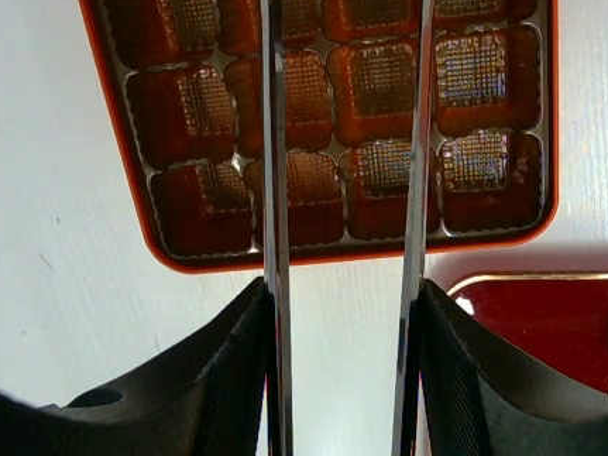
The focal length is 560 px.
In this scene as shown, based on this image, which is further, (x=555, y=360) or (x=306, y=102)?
(x=555, y=360)

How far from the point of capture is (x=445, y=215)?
244 mm

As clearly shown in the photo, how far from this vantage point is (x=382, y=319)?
31.7cm

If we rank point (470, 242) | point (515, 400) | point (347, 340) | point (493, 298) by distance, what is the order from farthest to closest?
1. point (347, 340)
2. point (493, 298)
3. point (470, 242)
4. point (515, 400)

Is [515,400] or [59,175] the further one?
[59,175]

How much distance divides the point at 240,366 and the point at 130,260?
0.247 m

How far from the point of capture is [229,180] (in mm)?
259

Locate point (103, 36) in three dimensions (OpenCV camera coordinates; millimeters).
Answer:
(-80, -77, 228)

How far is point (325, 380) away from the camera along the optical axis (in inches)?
13.34

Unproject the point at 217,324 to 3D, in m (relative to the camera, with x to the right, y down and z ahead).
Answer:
(-0.017, 0.019, 0.111)

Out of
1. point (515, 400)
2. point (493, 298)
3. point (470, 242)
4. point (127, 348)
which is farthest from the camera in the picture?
point (127, 348)

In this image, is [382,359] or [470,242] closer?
[470,242]

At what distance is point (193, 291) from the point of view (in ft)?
1.082

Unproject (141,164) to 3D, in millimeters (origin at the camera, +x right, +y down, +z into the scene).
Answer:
(-70, -28, 249)

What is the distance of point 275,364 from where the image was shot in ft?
0.438

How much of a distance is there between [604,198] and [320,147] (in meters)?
0.150

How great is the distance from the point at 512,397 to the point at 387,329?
0.825 ft

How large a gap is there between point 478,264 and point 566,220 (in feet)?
0.167

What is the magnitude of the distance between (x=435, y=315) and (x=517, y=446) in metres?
0.061

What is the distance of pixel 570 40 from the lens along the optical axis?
0.248 metres

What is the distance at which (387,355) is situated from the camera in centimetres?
32.5

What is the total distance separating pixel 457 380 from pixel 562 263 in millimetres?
236

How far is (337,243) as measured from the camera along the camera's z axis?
0.248 meters
